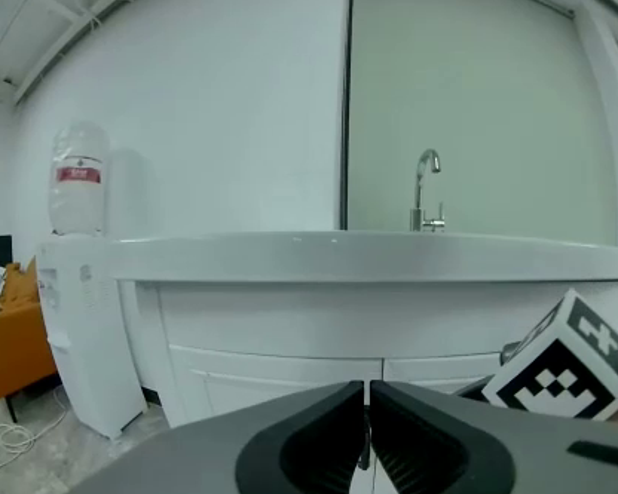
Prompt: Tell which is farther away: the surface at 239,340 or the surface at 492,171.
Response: The surface at 492,171

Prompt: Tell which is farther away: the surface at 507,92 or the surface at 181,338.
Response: The surface at 507,92

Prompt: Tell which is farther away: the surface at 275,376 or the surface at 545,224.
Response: The surface at 545,224

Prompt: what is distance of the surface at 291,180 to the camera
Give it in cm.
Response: 75.7 cm

